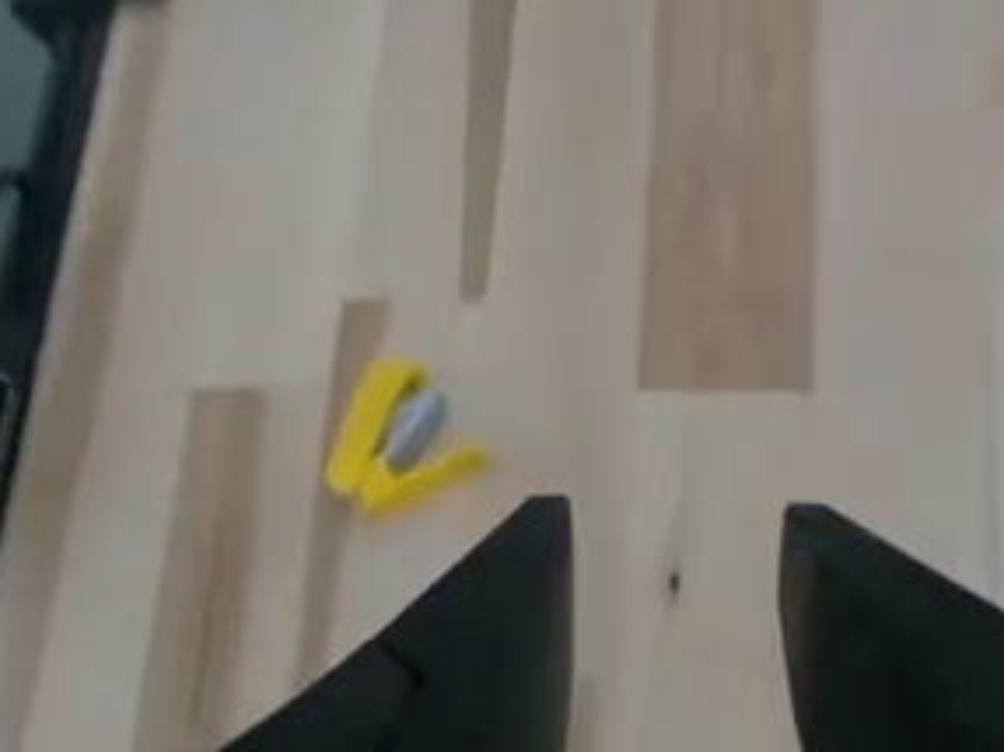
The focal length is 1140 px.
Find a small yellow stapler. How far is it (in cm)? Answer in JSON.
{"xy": [379, 470], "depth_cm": 29.9}
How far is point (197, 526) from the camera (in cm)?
32.2
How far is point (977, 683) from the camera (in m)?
0.070
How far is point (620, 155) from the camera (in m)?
0.330
